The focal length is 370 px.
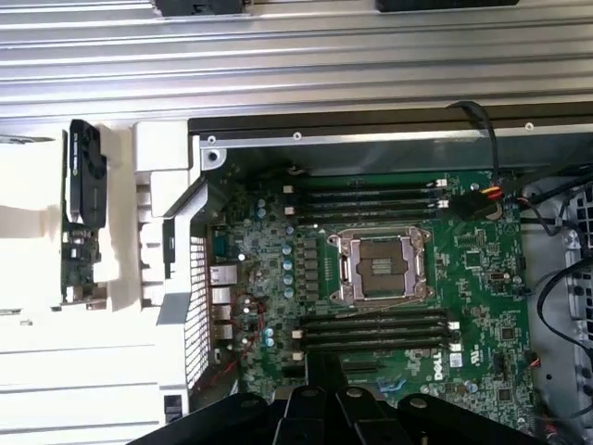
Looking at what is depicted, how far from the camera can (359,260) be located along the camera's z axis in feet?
1.174

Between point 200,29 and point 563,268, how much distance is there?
1.511 feet

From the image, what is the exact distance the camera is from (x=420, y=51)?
0.394 meters

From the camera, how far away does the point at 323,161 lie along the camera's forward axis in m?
0.327

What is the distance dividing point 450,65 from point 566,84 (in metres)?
0.125

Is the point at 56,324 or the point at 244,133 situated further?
the point at 56,324

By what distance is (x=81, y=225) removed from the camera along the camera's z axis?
1.023 feet

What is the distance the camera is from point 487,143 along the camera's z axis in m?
0.229

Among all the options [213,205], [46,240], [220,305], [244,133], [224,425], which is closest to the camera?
[224,425]

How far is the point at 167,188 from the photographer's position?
0.215m

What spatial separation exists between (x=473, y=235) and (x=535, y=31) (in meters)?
0.239

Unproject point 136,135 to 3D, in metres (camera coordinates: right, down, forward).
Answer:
(-0.095, -0.054, 0.216)

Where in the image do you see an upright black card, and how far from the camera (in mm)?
(83, 167), 309 mm

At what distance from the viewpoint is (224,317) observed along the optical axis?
34.4 centimetres

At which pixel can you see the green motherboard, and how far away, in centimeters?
[483, 268], 36.2 centimeters

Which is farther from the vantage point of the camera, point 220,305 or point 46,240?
point 46,240

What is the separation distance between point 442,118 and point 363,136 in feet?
0.159

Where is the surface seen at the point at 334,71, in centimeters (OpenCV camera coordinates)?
(4.2, -16.7, 39.2)

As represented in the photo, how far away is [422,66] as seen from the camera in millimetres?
392
